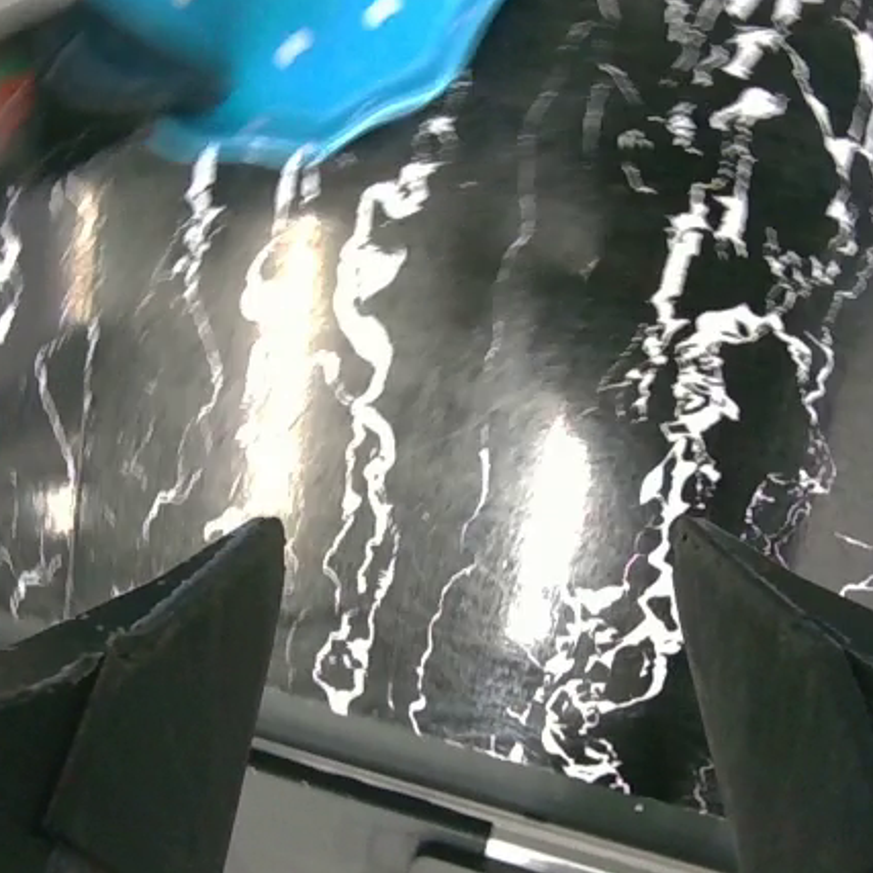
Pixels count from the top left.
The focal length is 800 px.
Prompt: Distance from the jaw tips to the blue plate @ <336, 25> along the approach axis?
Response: Approx. 218 millimetres

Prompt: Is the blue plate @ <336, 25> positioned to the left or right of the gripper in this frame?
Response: Left

